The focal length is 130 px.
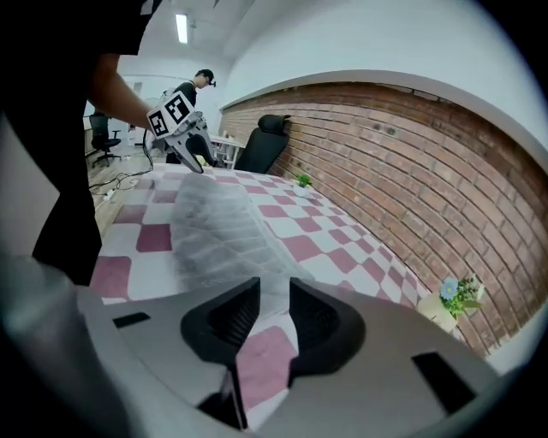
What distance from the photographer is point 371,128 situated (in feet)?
1.521

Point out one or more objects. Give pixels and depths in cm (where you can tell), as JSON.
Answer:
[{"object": "person", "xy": [193, 86]}, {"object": "towel", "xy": [217, 223], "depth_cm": 24.9}]

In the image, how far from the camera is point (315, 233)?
34.3 centimetres

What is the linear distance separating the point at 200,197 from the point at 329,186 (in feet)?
2.099

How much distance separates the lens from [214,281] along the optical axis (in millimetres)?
145

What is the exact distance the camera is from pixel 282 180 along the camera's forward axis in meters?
0.678

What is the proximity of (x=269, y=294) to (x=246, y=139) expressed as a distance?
1906 mm

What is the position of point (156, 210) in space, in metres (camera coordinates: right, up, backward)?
(-0.247, 0.011, -0.212)

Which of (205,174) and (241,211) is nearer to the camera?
(241,211)

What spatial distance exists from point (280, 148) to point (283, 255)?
0.822 m

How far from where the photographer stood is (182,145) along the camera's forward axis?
0.811 feet

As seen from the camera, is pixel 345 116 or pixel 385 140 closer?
pixel 385 140

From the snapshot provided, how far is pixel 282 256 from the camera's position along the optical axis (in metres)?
0.237

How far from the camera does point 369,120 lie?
18.13 inches

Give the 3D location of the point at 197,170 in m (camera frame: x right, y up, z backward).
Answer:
(-0.198, 0.114, -0.291)

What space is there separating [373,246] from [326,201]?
1.056 ft

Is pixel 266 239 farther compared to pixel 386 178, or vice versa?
pixel 386 178

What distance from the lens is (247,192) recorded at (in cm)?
41.4
